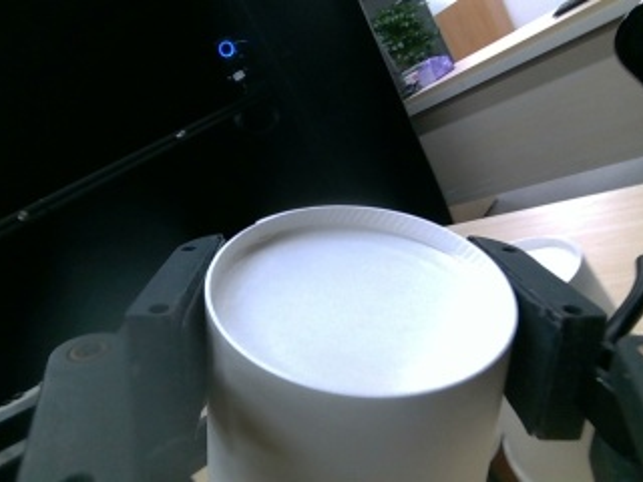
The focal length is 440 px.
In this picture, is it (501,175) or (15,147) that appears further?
(501,175)

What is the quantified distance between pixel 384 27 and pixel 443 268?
4354 millimetres

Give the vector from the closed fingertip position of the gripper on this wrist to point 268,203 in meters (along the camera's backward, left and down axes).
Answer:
(-1.474, 0.199, -0.142)

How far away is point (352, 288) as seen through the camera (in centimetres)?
8.7

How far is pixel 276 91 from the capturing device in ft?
5.25

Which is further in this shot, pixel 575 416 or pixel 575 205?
pixel 575 205

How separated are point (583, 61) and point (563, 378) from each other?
1.58 metres

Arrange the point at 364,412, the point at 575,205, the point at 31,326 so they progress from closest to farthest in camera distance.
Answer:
the point at 364,412, the point at 575,205, the point at 31,326

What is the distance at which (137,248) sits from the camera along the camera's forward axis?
1268mm

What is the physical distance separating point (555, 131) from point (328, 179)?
78.2cm

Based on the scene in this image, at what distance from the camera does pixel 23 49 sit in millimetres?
1152

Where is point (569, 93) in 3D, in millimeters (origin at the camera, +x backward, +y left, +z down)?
(-1408, -786, -469)

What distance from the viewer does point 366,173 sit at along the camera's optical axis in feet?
5.03

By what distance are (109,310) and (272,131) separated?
0.86 meters

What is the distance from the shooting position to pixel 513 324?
0.242 ft

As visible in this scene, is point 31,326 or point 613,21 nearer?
point 31,326

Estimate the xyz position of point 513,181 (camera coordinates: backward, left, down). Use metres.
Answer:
(-1.669, -0.721, -0.223)

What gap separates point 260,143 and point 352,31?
0.51m

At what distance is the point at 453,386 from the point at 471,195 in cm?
184.9

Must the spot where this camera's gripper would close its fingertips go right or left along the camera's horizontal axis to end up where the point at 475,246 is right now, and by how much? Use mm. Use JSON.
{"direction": "right", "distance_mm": 28}

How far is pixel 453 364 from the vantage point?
0.232ft

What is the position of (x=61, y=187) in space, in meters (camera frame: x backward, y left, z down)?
(-1.160, 0.711, -0.146)

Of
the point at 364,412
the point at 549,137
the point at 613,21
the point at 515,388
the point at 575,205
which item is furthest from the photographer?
the point at 549,137

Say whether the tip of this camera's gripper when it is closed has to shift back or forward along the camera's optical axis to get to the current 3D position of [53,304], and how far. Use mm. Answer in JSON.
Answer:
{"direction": "forward", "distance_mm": 1001}

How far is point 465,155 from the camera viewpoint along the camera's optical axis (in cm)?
172.7

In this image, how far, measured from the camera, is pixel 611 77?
4.338 feet

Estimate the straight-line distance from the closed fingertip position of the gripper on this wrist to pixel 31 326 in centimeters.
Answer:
123.7
